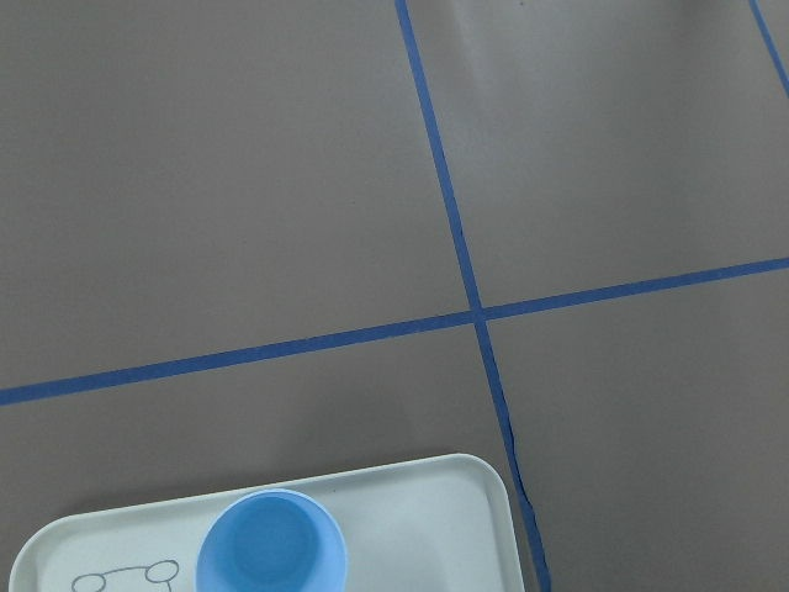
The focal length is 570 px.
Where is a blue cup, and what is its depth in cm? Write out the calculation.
Location: (273, 543)
Edges: (204, 540), (344, 540)
Span in the image = 344 - 204 = 140 px
True span ≈ 8.1 cm
Distance from the camera = focal length * true span / span in the image = 570 * 8.1 / 140 = 33.0 cm
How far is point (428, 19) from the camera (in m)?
0.51
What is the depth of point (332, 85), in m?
0.47
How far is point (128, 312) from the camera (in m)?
0.39
